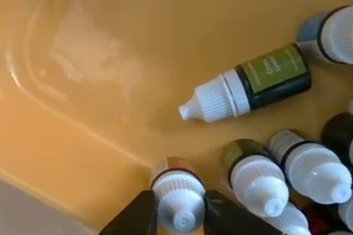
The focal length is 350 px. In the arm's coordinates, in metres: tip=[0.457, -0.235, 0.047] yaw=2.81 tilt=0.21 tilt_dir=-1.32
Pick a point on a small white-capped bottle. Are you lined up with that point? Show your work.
Small white-capped bottle: pixel (178, 200)
Going straight down, the gripper lands at: (182, 203)
Offset right in the image ≈ -0.001 m
Offset up in the image ≈ 0.004 m
Image right, in the arm's axes = (cos(yaw), sin(yaw)) = (cos(2.81), sin(2.81)) = (-0.946, 0.326)
Image up, in the arm's axes = (-sin(yaw), cos(yaw)) = (-0.326, -0.946)
Move = offset right × image right + offset up × image up = -0.001 × (-0.946, 0.326) + 0.004 × (-0.326, -0.946) = (0.000, -0.004) m
Target = tip + move = (0.457, -0.235) + (0.000, -0.004) = (0.457, -0.239) m
Distance to move = √(0.000² + (-0.004)²) = 0.004 m
Lined up (within 0.02 m)? 0.004 < 0.02, so yes
